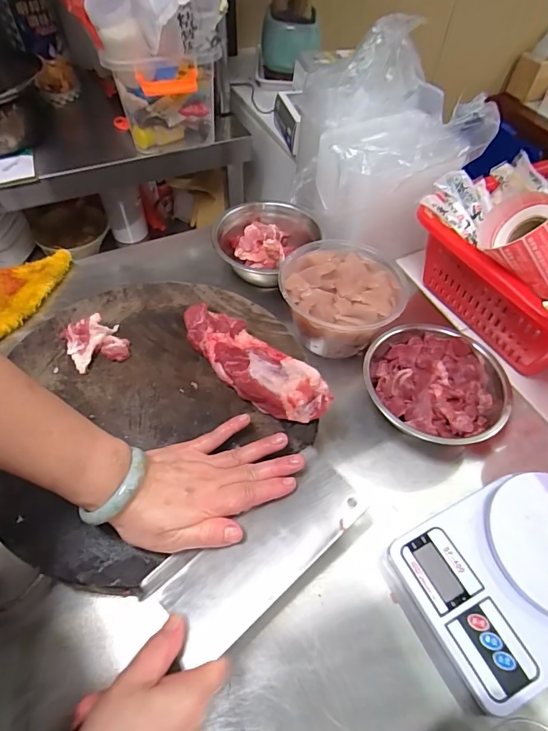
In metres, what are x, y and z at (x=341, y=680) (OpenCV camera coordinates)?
(0.053, 0.247, 0.332)

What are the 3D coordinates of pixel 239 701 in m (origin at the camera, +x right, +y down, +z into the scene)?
(-0.027, 0.256, 0.323)

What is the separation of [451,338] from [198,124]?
2.013ft

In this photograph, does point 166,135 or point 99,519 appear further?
point 166,135

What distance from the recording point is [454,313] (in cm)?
54.3

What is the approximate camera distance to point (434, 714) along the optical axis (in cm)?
31.9

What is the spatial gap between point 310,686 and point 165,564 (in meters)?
0.147

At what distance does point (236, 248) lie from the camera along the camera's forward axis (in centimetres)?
58.7

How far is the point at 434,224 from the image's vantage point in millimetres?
479

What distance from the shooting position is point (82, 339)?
0.455m

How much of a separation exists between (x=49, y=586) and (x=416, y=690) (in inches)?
12.33

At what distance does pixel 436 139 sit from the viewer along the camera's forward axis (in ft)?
1.528

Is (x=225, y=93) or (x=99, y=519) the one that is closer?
(x=99, y=519)

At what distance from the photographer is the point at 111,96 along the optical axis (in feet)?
2.933

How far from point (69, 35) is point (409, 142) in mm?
778

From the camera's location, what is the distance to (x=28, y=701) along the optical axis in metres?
0.318

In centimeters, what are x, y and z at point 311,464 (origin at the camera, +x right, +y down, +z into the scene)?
(3.4, 9.1, 38.6)

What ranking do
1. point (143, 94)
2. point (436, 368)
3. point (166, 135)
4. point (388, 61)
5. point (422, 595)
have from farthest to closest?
1. point (166, 135)
2. point (143, 94)
3. point (388, 61)
4. point (436, 368)
5. point (422, 595)

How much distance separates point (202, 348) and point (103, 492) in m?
0.182

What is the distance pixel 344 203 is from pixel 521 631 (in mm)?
466

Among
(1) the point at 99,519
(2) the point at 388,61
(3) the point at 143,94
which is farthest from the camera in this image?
(3) the point at 143,94

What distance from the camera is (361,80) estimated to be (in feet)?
1.709

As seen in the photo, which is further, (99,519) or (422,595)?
(422,595)
